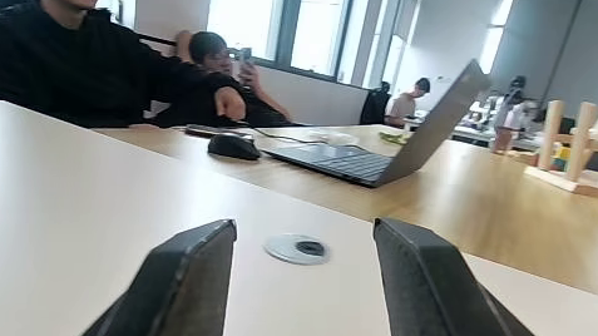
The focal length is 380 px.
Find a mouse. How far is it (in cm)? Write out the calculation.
Position in the image: (227, 144)
Edge pixels: (210, 142), (257, 149)
Size in pixels = √((257 - 210)² + (149 - 142)²) = 48 px
Real size ≈ 8.1 cm
Distance from the camera = focal length · real size / size in pixels = 380 · 8.1 / 48 = 64.1 cm
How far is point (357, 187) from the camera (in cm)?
60.7
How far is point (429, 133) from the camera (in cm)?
64.8
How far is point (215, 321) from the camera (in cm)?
8.1
